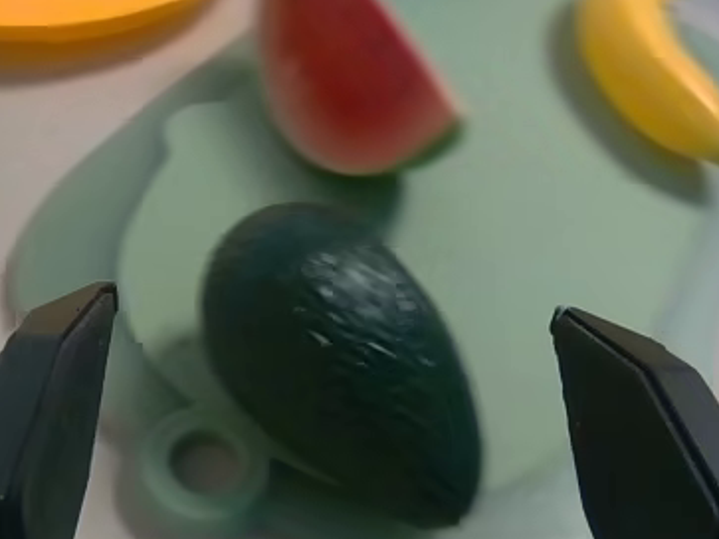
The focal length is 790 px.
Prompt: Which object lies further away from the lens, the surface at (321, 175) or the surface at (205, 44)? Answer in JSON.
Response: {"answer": "surface at (205, 44)"}

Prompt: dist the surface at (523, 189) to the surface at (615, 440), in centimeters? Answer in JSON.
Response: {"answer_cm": 20.6}

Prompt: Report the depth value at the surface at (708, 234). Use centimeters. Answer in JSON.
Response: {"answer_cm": 30.3}

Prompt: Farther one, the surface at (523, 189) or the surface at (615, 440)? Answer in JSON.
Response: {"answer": "surface at (523, 189)"}

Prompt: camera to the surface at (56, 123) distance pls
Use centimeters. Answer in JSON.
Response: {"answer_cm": 30.4}

